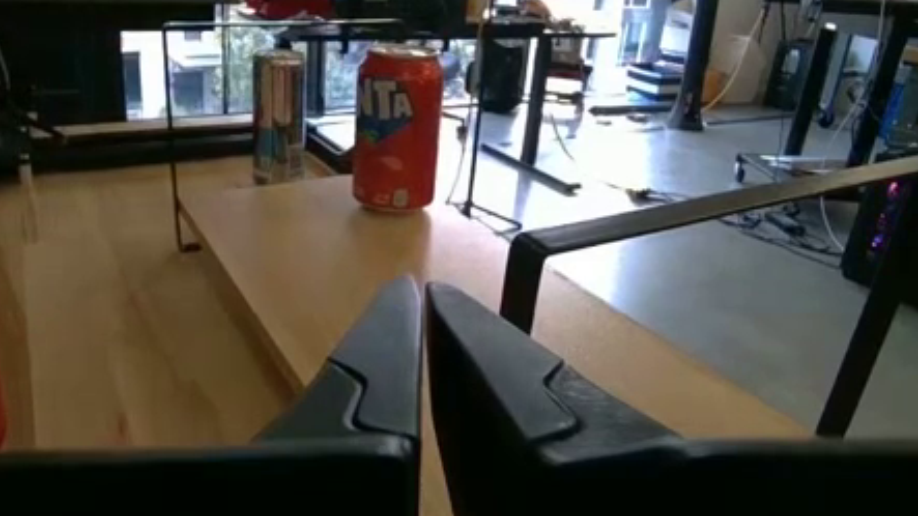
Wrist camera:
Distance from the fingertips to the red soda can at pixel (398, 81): 38.7 centimetres.
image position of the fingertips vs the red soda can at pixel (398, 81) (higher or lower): Lower.
